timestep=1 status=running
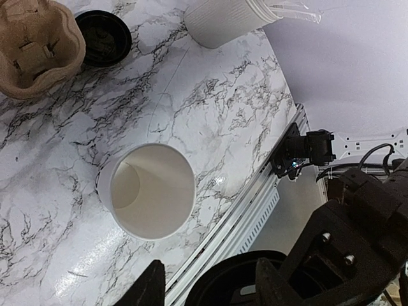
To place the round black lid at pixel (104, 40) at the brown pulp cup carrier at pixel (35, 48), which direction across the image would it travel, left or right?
Left
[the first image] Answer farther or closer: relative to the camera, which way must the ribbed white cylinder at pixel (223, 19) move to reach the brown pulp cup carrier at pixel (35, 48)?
Closer
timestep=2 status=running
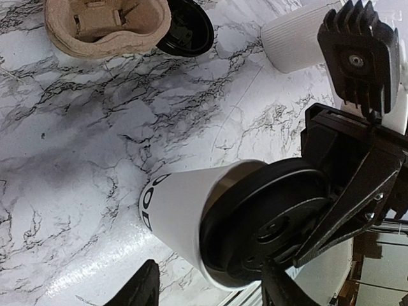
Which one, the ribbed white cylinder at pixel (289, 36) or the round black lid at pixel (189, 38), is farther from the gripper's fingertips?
The ribbed white cylinder
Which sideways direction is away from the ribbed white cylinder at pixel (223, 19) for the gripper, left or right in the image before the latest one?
Left
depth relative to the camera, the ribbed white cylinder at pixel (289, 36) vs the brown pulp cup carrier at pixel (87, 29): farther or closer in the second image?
Farther
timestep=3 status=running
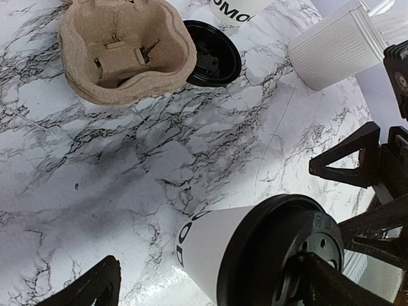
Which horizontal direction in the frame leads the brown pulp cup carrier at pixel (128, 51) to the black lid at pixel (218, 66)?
Right
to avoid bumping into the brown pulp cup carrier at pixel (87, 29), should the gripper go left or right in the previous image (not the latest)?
Right
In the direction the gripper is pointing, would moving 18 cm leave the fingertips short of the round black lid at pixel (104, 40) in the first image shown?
Yes
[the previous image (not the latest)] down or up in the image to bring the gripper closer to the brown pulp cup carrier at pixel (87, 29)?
Up
